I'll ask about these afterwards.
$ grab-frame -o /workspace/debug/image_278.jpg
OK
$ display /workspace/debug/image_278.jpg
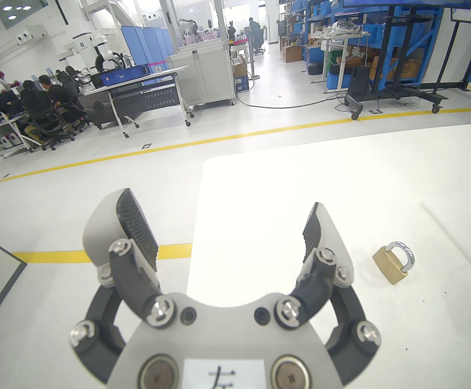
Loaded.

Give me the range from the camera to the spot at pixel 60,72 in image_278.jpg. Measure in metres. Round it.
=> Approximately 3.2 metres.
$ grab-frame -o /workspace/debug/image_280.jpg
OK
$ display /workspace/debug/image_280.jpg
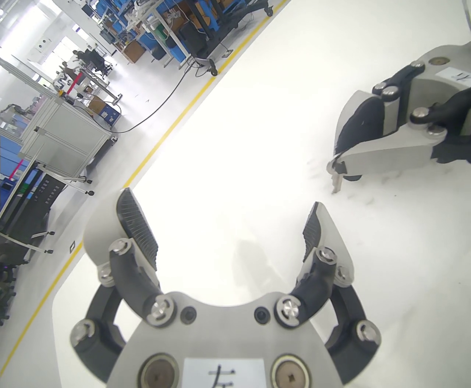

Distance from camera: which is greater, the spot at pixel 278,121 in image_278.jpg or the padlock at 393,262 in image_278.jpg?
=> My answer is the spot at pixel 278,121 in image_278.jpg.
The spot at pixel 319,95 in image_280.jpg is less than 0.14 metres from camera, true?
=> no
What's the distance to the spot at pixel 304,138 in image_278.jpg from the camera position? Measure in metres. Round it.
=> Estimated at 1.9 metres.
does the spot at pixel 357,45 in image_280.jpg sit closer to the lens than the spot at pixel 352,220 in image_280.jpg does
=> no
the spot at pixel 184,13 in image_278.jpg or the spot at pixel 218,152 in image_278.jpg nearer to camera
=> Going with the spot at pixel 218,152 in image_278.jpg.
